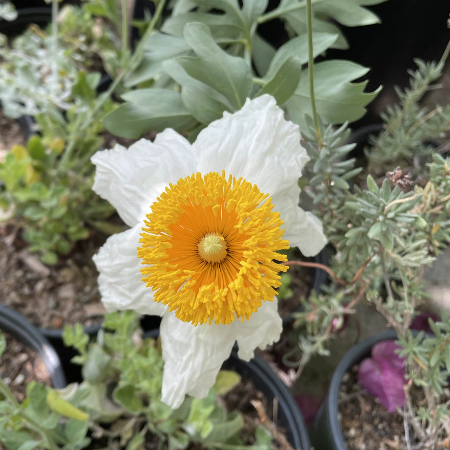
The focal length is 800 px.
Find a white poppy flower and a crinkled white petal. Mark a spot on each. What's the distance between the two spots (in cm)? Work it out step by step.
White poppy flower: at (205, 236), depth ≈ 35.3 cm
Crinkled white petal: at (263, 163), depth ≈ 34.7 cm
Offset in the image plane ≈ 4.1 cm
Depth offset = 35.3 − 34.7 = 0.6 cm
Total distance = √(offset in the image plane² + depth offset²) = √(4.1² + 0.6²) = 4.1 cm
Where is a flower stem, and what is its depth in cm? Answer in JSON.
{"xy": [311, 46], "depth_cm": 32.6}
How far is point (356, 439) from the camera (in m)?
0.465
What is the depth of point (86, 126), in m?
0.527
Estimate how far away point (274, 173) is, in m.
0.345
